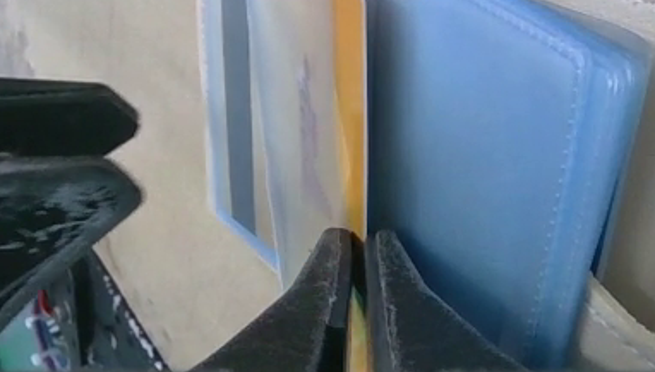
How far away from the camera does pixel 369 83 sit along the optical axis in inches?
5.62

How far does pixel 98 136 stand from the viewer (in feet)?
0.55

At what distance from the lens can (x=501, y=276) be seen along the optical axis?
0.390ft

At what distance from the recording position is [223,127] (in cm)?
21.7

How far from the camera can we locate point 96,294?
1.311 ft

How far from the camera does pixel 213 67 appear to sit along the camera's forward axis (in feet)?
0.70

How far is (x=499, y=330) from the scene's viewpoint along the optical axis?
0.396 ft

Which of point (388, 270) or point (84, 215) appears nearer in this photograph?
point (388, 270)

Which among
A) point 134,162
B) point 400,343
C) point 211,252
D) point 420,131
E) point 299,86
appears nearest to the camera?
point 400,343

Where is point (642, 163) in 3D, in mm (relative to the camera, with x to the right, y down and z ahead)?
(45, -3, 104)

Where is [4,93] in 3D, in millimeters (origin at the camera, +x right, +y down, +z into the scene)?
(-67, -19, 157)

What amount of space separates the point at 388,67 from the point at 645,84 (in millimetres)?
52

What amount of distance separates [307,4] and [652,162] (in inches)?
3.01

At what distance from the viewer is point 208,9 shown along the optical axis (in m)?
0.21

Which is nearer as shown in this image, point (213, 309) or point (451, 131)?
point (451, 131)

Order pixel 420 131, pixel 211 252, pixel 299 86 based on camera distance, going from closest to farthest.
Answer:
pixel 420 131, pixel 299 86, pixel 211 252

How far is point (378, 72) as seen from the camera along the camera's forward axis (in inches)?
5.51

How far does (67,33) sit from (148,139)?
98 millimetres

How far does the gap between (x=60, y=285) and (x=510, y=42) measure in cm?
38.0

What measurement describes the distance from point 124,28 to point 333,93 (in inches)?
6.38

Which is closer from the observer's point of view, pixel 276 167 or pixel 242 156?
pixel 276 167

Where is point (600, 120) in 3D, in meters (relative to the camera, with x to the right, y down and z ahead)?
(0.037, -0.009, 0.097)

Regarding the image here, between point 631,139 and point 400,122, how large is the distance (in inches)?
1.86
